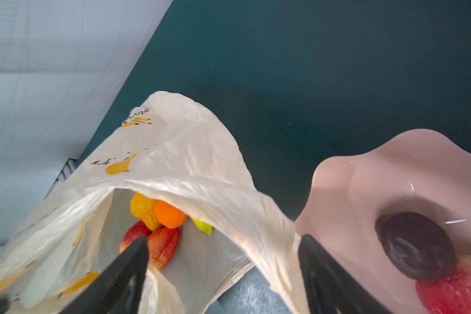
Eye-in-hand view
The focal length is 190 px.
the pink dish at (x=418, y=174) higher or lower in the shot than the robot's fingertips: Higher
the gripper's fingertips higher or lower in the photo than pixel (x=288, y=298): Higher
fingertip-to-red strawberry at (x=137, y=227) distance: 35 cm
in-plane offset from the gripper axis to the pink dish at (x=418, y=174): Right 23 cm and down 4 cm
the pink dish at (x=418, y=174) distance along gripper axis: 12 cm
